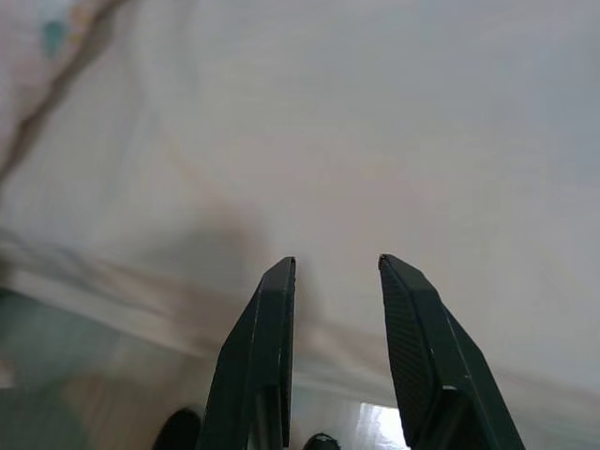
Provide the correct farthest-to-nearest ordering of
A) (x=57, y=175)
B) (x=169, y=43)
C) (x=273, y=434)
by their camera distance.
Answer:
(x=169, y=43) > (x=57, y=175) > (x=273, y=434)

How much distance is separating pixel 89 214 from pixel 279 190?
12.7cm

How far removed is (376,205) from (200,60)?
0.186 meters

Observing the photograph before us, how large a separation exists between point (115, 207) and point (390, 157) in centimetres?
19.1

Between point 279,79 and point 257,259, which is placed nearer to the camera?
point 257,259

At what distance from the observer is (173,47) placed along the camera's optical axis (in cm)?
31.5

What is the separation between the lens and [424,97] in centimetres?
29.4

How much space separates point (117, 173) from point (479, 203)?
24.7 centimetres

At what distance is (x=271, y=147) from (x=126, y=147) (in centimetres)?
10.4

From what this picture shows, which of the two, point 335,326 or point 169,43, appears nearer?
point 335,326

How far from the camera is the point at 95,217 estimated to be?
25.3 centimetres

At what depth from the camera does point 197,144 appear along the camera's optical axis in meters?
0.275

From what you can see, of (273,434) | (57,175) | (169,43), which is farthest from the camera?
(169,43)

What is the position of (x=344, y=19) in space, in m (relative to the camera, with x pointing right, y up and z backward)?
(0.039, 0.173, -0.329)

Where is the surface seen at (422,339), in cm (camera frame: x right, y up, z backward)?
(2.4, -2.4, -7.6)

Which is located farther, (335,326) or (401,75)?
(401,75)

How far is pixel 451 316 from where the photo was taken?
84mm

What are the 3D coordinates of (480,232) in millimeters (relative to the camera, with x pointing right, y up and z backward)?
(116, -7, -246)

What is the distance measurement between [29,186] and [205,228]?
0.127 meters

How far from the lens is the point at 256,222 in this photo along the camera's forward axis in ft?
0.823

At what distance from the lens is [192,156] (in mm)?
272

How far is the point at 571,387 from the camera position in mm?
209

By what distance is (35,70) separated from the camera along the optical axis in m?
0.241
